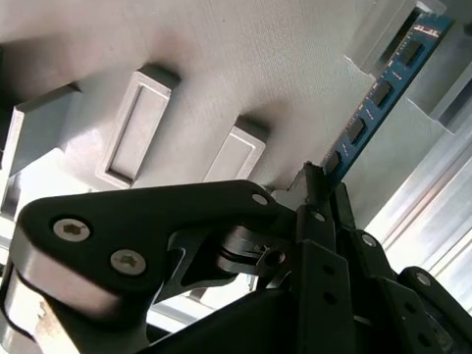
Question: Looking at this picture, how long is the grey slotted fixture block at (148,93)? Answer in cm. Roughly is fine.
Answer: It's 6 centimeters long.

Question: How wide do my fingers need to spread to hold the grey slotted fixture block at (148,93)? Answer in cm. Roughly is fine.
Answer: Maybe 2 centimeters.

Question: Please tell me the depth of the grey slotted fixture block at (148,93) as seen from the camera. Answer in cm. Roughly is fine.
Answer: About 17 centimeters.

